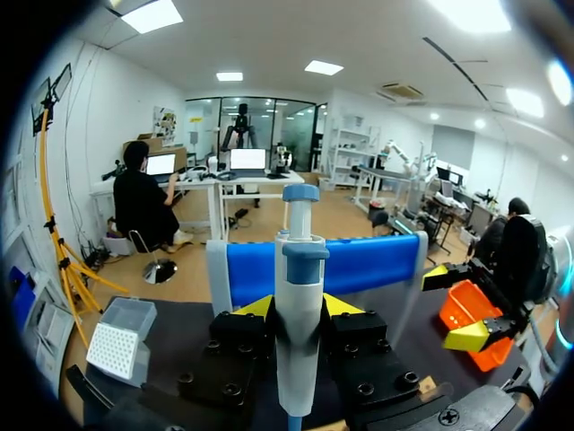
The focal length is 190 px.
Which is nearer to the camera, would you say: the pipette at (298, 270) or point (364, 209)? the pipette at (298, 270)
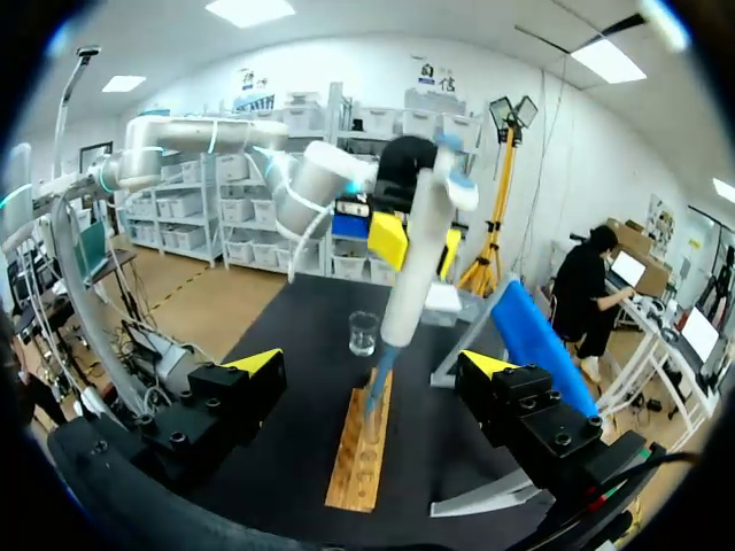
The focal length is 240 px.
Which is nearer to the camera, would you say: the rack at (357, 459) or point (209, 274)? the rack at (357, 459)
